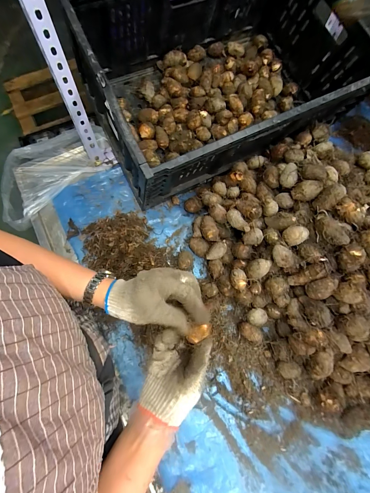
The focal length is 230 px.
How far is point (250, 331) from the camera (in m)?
0.48
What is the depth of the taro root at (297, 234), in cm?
47.5
